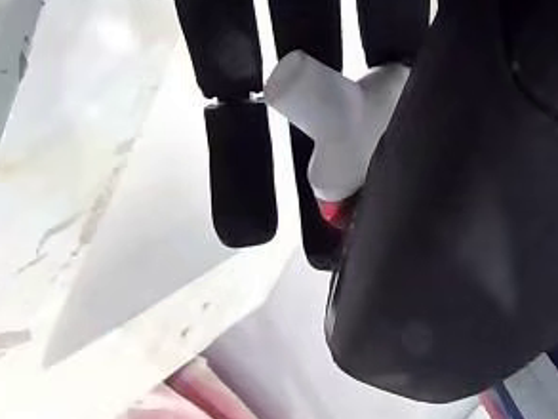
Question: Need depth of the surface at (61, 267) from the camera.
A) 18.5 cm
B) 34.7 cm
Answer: B)

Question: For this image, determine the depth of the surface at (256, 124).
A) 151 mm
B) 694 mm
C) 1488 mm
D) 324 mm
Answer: A)

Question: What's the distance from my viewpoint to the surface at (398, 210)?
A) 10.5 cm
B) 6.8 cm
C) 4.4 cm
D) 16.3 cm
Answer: B)

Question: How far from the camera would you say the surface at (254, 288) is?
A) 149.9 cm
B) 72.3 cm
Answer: B)

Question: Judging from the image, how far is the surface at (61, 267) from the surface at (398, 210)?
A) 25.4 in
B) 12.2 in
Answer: B)

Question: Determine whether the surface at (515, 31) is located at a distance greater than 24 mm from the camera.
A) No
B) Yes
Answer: B)

